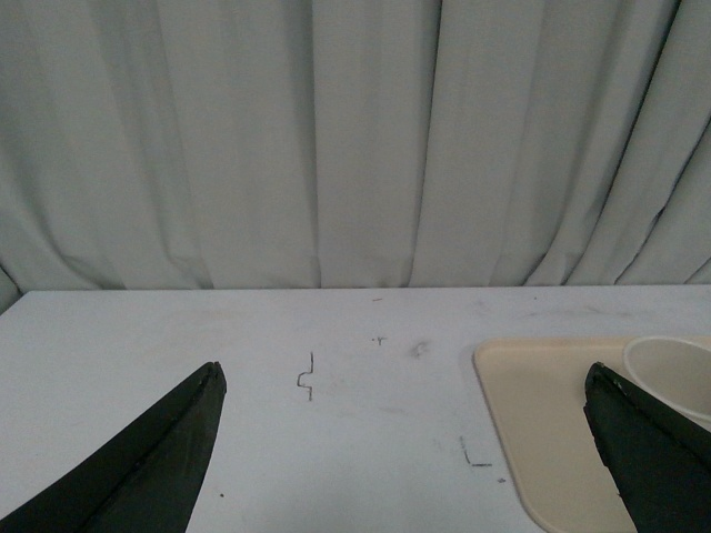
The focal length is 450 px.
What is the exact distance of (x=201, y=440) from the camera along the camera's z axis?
88 millimetres

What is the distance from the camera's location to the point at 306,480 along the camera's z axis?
35.7 centimetres

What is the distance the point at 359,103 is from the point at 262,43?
0.106 metres

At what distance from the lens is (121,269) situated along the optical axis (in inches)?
22.37

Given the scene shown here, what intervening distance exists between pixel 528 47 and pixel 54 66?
452 mm

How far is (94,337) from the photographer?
1.701 ft

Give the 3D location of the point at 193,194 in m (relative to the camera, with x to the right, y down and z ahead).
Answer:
(-0.181, -0.088, 0.497)

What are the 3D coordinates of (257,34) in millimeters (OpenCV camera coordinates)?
(-91, -223, 412)

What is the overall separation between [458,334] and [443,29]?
1.048ft

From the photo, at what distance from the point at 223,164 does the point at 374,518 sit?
36.9cm

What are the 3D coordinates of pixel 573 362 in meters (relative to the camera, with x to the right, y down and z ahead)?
(0.236, 0.097, 0.476)

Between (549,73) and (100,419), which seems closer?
(100,419)

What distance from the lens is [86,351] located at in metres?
0.497

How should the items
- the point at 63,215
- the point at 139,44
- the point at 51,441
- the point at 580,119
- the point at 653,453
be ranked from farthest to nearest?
the point at 63,215, the point at 580,119, the point at 139,44, the point at 51,441, the point at 653,453

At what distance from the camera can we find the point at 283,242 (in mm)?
544

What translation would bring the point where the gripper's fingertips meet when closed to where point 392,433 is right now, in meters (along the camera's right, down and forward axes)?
(0.025, 0.123, 0.295)

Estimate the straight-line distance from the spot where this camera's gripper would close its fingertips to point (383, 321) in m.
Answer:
0.442

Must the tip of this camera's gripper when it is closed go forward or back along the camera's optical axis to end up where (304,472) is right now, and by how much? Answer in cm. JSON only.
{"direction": "forward", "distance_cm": 26.1}

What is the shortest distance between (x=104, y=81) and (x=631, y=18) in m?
0.499

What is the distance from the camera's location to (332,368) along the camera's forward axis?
470mm

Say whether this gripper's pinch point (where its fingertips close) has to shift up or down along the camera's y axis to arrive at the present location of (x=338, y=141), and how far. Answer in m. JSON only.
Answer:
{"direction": "up", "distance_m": 0.159}

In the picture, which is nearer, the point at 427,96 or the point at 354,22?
the point at 354,22

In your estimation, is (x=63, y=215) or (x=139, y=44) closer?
(x=139, y=44)

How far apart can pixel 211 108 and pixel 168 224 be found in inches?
6.37

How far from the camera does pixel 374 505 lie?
33.8cm

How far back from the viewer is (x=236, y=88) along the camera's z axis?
1.428ft

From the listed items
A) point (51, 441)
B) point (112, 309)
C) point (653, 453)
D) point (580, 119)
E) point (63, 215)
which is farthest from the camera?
point (112, 309)
